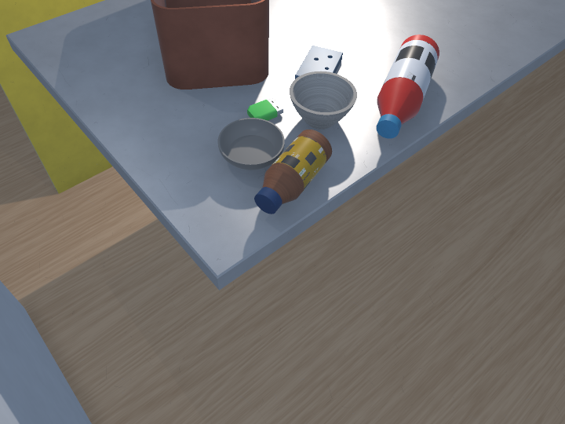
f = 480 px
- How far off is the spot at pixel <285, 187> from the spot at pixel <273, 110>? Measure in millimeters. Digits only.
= 164
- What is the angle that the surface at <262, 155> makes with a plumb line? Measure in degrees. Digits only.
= 90
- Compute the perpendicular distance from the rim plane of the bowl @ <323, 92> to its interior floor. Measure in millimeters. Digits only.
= 43
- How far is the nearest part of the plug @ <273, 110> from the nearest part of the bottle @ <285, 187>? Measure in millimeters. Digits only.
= 70
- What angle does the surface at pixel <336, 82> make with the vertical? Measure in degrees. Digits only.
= 19
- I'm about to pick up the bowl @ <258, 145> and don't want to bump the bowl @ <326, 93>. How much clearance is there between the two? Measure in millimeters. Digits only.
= 35
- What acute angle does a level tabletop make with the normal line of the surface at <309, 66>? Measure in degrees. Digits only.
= 90
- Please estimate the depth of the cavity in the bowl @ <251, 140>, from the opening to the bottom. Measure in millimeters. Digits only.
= 20
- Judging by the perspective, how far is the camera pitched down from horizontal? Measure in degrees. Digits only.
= 52
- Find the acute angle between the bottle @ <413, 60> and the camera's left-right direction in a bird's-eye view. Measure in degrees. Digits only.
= 67
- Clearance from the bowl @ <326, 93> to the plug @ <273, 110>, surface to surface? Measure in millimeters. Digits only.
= 20
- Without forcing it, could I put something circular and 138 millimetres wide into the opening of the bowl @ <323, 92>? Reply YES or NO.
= NO
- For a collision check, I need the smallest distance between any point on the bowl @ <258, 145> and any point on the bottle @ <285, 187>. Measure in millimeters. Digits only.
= 5
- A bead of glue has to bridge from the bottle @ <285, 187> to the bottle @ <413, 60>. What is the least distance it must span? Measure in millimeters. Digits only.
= 75
